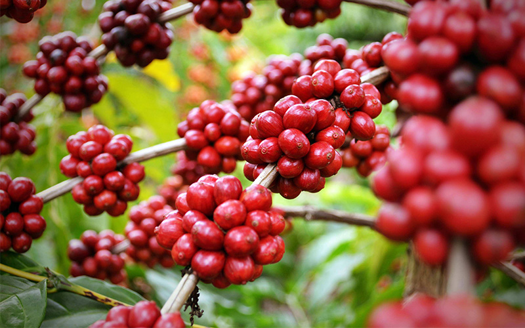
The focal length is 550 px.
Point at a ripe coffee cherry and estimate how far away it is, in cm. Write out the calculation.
Position in the image: (463, 206)
Edges: (445, 182), (480, 231)
Size in the image = √((480 − 445)² + (231 − 182)²) = 60 px
Actual size ≈ 1.6 cm
Distance = focal length × actual size ÷ size in the image = 550 × 1.6 ÷ 60 = 14.7 cm
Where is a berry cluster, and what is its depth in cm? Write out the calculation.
Position in the image: (224, 230)
Edges: (161, 224), (283, 241)
Size in the image = √((283 − 161)² + (241 − 224)²) = 123 px
Actual size ≈ 4.5 cm
Distance = focal length × actual size ÷ size in the image = 550 × 4.5 ÷ 123 = 20.1 cm
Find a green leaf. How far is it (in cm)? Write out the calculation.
Position in the image: (107, 289)
Edges: (68, 279), (143, 300)
Size in the image = √((143 − 68)² + (300 − 279)²) = 78 px
Actual size ≈ 3.9 cm
Distance = focal length × actual size ÷ size in the image = 550 × 3.9 ÷ 78 = 27.5 cm
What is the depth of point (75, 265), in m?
0.357
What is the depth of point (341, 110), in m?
0.237
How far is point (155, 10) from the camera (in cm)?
31.9
